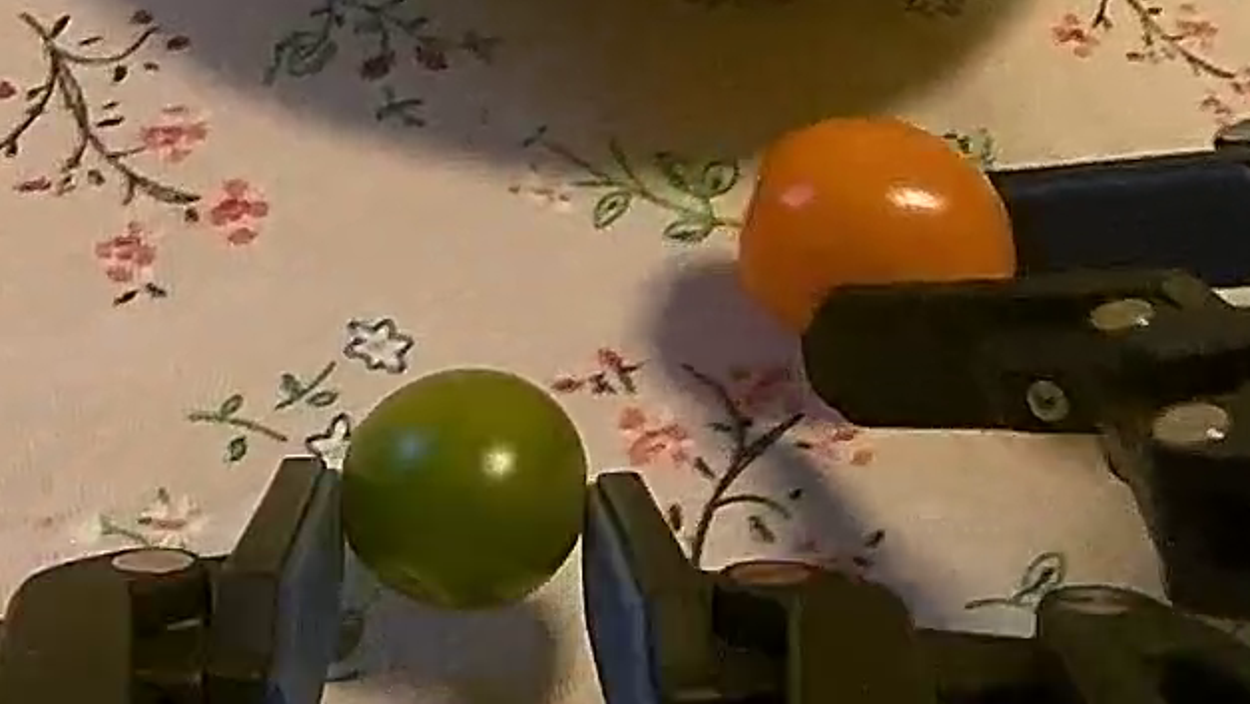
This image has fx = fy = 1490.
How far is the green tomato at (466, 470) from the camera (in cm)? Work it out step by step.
True size: about 2.5 cm
Edge pixels: (466, 369), (466, 609)
Size in the image = 609 - 369 = 240 px
Distance from the camera = focal length * true size / size in the image = 1490 * 2.5 / 240 = 15.5 cm
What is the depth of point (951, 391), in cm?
16.8
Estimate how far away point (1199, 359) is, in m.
0.13
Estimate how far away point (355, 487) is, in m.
0.15
